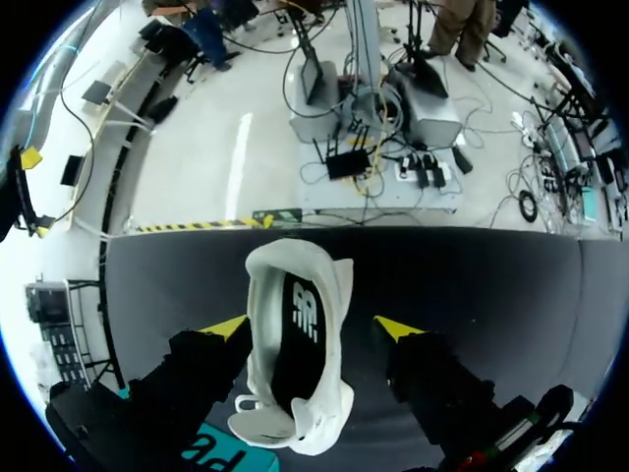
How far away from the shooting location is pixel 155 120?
1.669 meters

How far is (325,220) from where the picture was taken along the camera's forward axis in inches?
39.79

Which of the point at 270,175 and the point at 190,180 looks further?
the point at 190,180

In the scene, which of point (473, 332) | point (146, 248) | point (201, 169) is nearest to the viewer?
point (473, 332)

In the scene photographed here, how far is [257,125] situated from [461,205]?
136.1 centimetres

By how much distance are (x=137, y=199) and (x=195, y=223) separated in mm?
1139

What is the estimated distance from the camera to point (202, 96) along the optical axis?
4.956 ft

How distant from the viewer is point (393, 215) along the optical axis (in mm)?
915

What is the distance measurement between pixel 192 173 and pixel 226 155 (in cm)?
35.6

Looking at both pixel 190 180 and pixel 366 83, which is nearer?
pixel 366 83

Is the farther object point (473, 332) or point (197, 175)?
point (197, 175)

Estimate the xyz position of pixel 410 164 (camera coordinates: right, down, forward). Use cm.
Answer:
(43.0, -33.6, 79.4)

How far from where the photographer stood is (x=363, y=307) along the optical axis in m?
0.226

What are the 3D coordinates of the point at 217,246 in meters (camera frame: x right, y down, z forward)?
(-0.140, 0.007, 0.287)

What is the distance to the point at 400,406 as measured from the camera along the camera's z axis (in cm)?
19.4

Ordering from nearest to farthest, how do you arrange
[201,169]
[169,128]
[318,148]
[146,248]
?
1. [146,248]
2. [318,148]
3. [201,169]
4. [169,128]

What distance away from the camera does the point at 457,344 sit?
0.621 feet

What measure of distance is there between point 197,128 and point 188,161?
35.0 centimetres

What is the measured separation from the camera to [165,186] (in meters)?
1.458

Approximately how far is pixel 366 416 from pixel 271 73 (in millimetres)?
2032

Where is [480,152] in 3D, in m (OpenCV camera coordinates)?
(0.982, -0.518, 0.835)

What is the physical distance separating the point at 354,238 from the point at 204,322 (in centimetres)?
25.7

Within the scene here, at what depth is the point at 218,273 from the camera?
280 millimetres
